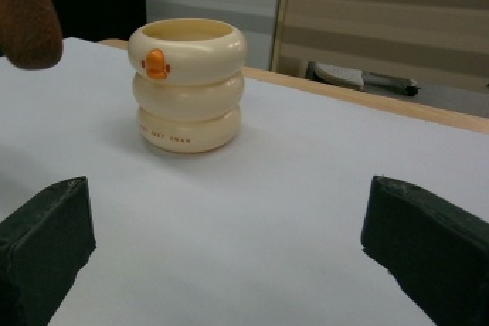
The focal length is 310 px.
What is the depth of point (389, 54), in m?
1.211
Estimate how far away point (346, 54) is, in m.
1.300
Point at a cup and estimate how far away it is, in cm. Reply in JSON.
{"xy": [189, 84], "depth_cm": 24.3}
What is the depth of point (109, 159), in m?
0.282
